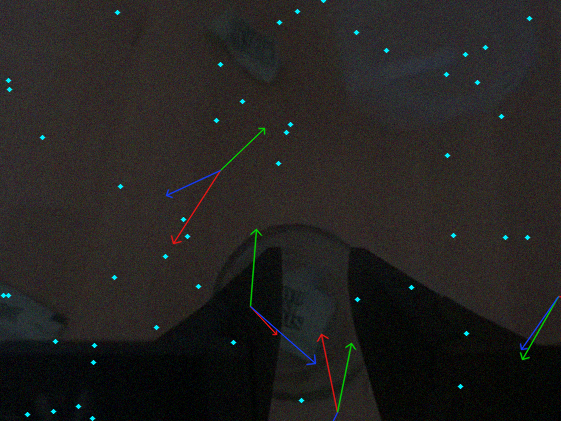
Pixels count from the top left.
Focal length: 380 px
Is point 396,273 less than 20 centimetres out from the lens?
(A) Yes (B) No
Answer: (A)
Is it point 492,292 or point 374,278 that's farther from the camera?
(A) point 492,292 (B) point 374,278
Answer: (A)
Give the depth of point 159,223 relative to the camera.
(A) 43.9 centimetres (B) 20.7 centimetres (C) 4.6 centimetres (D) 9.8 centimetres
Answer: (B)
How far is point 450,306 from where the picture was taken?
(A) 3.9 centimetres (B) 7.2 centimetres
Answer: (B)
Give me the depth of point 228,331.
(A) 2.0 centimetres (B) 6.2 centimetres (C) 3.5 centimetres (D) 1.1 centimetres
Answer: (B)
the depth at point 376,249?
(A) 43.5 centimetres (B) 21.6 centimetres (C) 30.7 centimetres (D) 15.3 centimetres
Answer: (B)
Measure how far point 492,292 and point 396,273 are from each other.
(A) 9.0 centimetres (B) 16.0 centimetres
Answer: (B)
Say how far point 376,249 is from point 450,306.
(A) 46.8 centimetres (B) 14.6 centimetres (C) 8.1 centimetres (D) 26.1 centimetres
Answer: (B)
